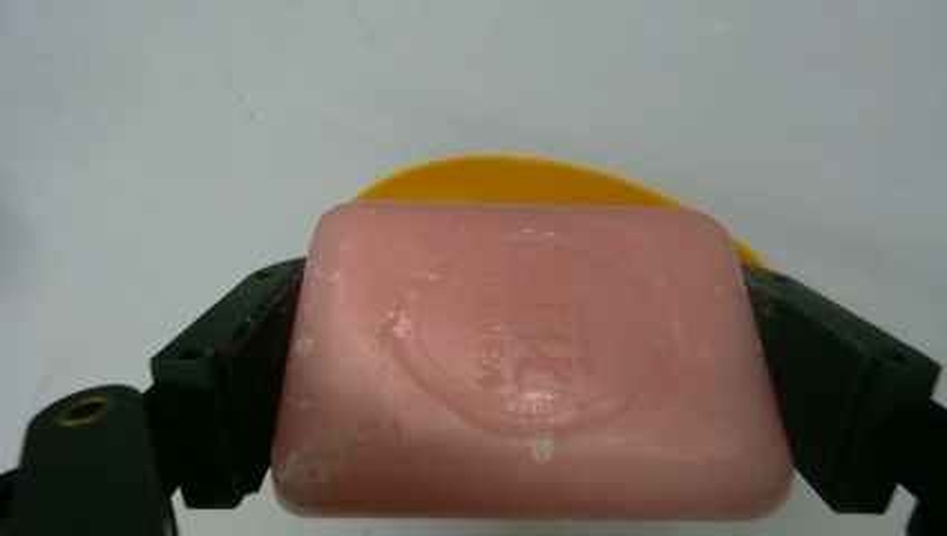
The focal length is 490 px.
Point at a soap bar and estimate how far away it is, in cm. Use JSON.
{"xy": [528, 376], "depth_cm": 7.0}
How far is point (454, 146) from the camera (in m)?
0.212
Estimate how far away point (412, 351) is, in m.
0.072
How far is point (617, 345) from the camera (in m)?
0.073
